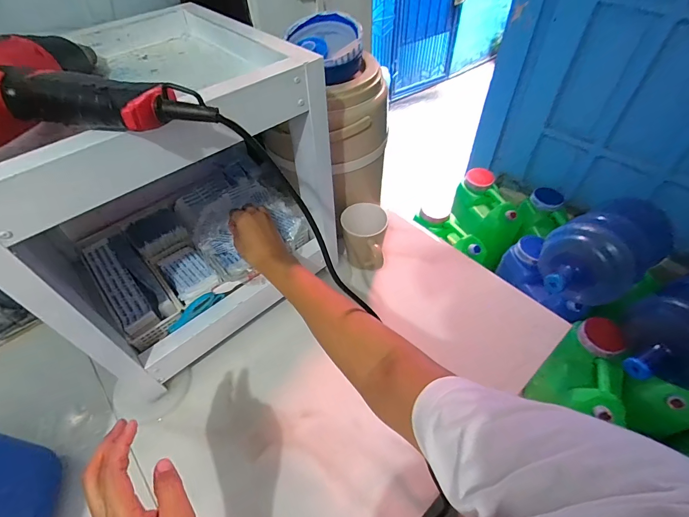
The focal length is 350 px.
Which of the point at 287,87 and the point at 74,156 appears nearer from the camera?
the point at 74,156

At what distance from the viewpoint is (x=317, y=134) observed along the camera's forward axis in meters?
0.43

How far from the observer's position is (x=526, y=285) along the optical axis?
129.2 centimetres

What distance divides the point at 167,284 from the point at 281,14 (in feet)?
1.54

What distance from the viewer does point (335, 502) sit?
1.413 ft

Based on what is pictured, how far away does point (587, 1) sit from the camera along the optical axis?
3.539 feet

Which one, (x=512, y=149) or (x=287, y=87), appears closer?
(x=287, y=87)

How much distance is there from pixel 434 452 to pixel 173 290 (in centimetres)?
41.6

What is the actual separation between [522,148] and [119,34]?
4.726 feet

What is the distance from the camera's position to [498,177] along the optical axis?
1654mm

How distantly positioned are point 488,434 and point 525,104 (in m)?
1.47

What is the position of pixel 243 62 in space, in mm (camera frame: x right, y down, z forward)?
(-126, -244, 442)

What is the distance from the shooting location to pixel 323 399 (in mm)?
501

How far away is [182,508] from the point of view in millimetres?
270

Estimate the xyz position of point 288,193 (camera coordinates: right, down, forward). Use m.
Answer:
(-0.095, -0.108, 0.595)

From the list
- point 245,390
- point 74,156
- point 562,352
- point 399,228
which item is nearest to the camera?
point 74,156

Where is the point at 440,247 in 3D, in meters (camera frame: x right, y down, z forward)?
(0.181, -0.020, 0.672)

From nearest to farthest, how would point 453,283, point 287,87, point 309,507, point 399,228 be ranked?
1. point 287,87
2. point 309,507
3. point 453,283
4. point 399,228

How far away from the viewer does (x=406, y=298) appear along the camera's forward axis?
60.5 cm

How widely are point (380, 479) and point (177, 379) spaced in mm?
313

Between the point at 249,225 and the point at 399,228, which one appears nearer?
the point at 249,225

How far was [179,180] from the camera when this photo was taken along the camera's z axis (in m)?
0.65

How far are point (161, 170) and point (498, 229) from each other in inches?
52.74
